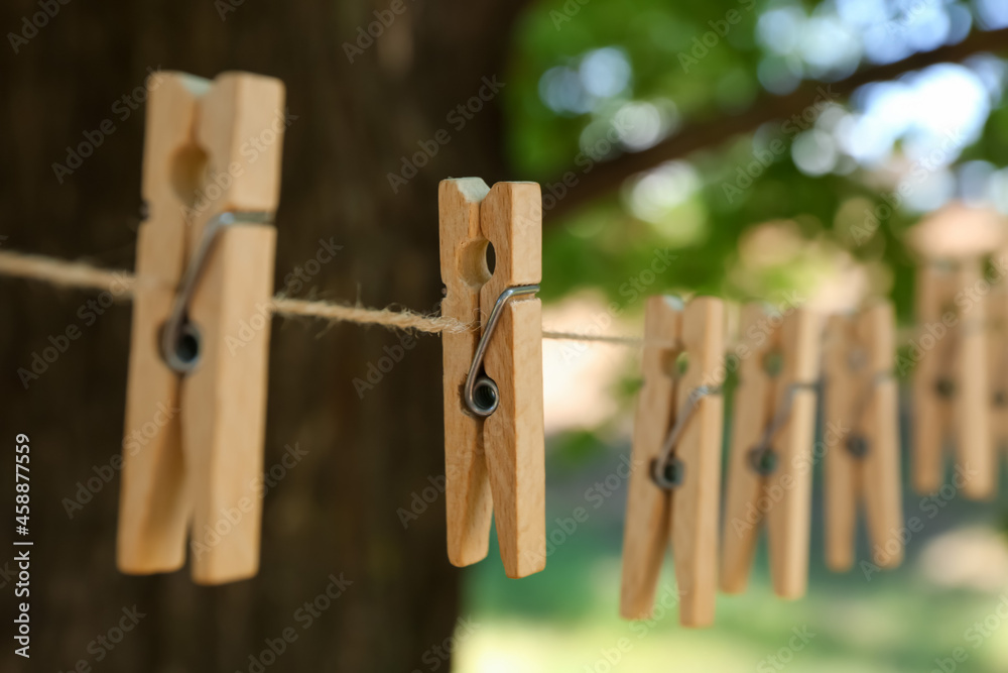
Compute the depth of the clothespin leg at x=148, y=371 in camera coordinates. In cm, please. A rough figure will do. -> 19cm
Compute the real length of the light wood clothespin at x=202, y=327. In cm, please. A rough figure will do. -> 7cm
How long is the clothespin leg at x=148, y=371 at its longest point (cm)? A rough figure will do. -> 7cm
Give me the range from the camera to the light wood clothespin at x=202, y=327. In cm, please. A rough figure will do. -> 19cm
